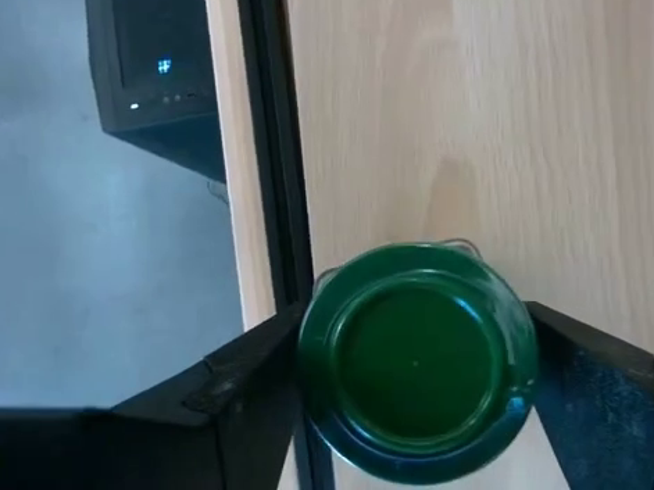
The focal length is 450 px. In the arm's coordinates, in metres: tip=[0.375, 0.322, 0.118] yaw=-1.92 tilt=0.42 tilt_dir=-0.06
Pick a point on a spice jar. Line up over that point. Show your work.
Spice jar: at (417, 358)
Spot straight below the gripper: (416, 322)
Gap right in the image ≈ 0.001 m
Gap up in the image ≈ -0.002 m
Image right, in the arm's axes = (cos(yaw), sin(yaw)) = (cos(-1.92), sin(-1.92)) = (-0.342, -0.940)
Image up, in the arm's axes = (-sin(yaw), cos(yaw)) = (0.940, -0.342)
Move = gap right * image right + gap up * image up = 0.001 * (-0.342, -0.940) + (-0.002) * (0.940, -0.342) = (-0.002, 0.000) m
Target = tip + move = (0.375, 0.322) + (-0.002, 0.000) = (0.373, 0.322) m
Distance to move = sqrt((-0.002)^2 + 0.000^2) = 0.002 m
Lined up already (within 0.02 m)? 0.002 < 0.02, so yes
